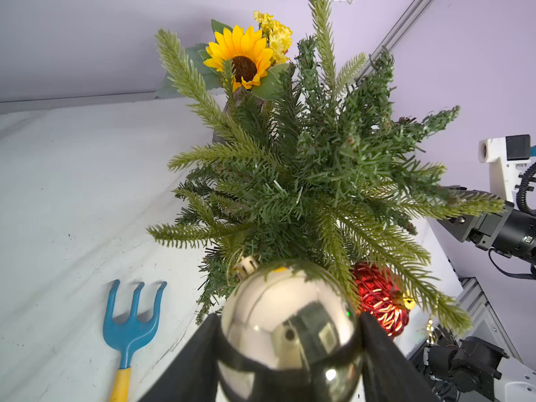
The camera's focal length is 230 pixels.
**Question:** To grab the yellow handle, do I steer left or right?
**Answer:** left

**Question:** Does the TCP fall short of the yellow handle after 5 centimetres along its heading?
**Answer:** Yes.

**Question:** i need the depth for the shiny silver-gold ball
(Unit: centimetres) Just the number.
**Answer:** 6.9

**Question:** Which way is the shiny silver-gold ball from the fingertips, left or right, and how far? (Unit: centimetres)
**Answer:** 0.1 to the left

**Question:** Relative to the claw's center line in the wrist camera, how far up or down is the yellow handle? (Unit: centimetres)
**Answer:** 26.4 down

